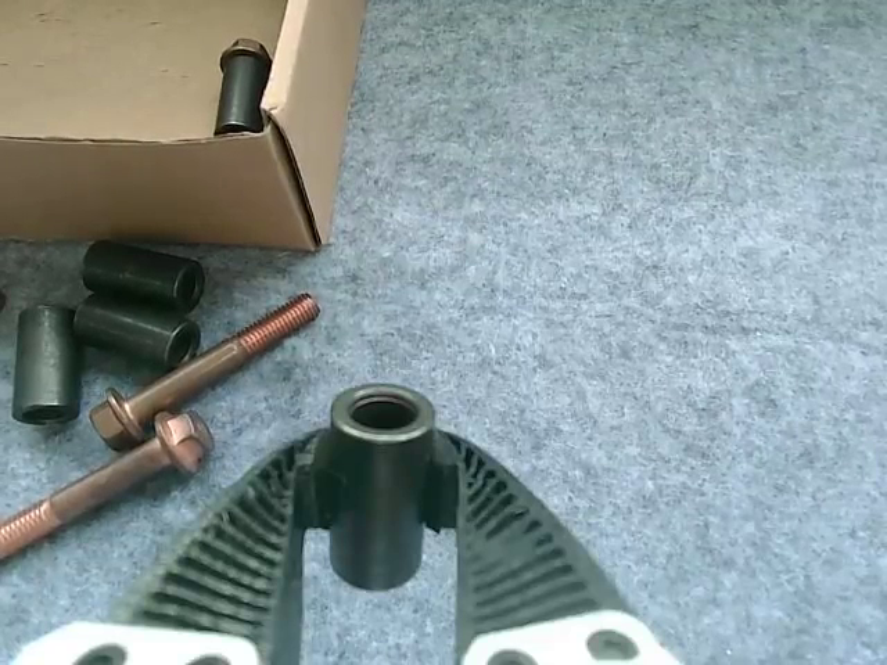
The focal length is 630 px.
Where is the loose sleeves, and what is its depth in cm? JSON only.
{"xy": [144, 275], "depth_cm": 20.2}
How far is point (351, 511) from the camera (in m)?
0.114
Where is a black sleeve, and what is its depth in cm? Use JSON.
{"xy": [377, 480], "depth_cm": 10.9}
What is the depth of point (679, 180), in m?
0.231
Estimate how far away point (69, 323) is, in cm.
19.8
